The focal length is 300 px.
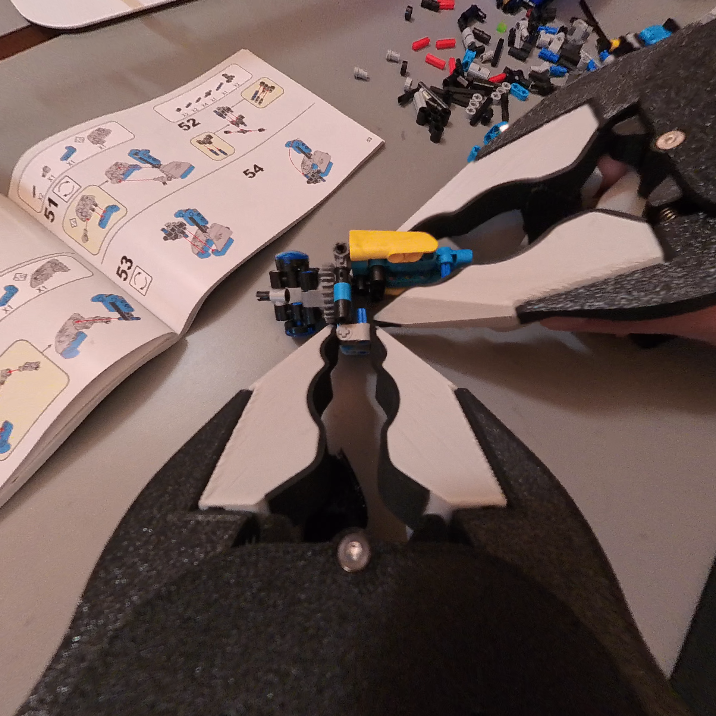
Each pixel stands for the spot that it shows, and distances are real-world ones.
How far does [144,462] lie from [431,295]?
0.486ft

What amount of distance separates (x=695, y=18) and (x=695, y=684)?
53.2 cm

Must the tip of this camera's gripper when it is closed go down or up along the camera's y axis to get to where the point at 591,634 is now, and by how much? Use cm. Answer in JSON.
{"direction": "down", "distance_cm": 5.4}

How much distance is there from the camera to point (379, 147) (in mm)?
205

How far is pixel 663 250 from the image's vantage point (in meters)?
0.09

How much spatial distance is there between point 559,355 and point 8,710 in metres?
0.28

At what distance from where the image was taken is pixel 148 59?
0.21m

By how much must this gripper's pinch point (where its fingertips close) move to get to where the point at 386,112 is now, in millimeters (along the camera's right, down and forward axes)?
(20, -162, 63)

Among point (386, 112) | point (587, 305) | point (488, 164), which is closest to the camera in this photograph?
point (587, 305)

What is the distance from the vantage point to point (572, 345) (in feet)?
0.58

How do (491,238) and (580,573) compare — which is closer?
(580,573)

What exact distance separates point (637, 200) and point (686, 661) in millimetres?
198

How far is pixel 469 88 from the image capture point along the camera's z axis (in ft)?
0.75

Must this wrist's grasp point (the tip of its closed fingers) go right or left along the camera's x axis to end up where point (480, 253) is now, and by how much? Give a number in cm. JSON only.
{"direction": "right", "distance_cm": 7.7}

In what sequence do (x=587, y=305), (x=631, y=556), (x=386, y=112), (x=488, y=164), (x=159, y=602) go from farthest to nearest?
(x=386, y=112) → (x=631, y=556) → (x=488, y=164) → (x=587, y=305) → (x=159, y=602)

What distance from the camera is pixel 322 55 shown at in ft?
0.74

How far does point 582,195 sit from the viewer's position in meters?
0.13

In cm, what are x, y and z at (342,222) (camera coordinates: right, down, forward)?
(-1.0, -8.4, 18.6)

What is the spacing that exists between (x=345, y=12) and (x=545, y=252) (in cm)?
28.8

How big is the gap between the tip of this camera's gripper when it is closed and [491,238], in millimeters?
114

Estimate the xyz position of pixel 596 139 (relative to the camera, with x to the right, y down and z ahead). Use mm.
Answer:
(84, -77, 106)

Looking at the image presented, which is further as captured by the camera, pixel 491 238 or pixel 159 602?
pixel 491 238

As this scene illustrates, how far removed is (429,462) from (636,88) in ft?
0.47

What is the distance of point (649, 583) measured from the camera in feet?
0.47

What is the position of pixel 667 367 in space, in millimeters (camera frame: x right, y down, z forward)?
(185, 5, 179)

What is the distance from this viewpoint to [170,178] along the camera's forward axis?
169mm

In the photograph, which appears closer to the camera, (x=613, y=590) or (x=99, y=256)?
(x=613, y=590)
